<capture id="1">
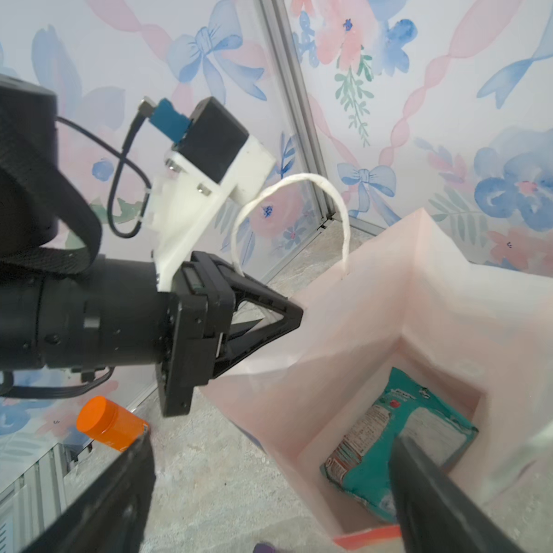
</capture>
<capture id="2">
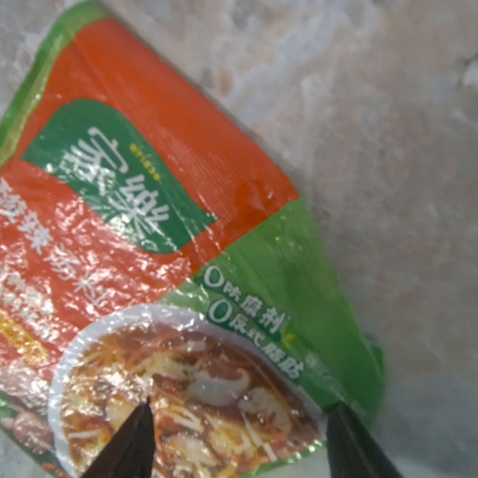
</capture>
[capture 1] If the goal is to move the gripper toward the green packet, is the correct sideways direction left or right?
Right.
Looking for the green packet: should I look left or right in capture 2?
Left.
